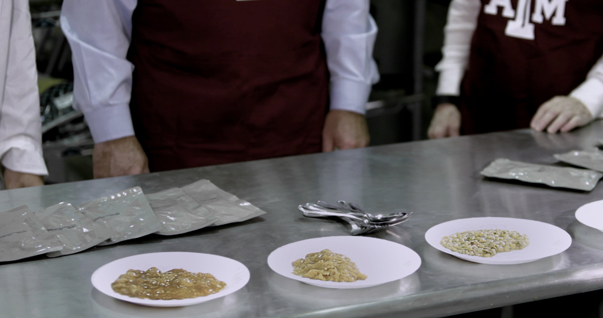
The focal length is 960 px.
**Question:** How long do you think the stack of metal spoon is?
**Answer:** about 0.18 m

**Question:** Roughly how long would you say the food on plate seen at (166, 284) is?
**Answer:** about 0.15 m

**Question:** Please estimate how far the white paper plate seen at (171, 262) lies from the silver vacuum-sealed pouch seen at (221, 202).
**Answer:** about 0.25 m

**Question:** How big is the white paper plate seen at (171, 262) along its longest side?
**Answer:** about 0.22 m

